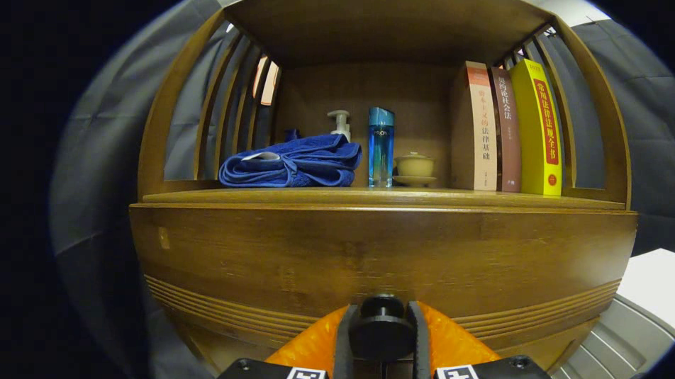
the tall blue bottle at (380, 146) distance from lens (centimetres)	46.1
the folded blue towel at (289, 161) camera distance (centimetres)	26.8
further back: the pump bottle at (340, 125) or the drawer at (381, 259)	pump bottle
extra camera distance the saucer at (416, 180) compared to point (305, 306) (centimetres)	27.6
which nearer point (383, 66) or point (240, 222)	point (240, 222)
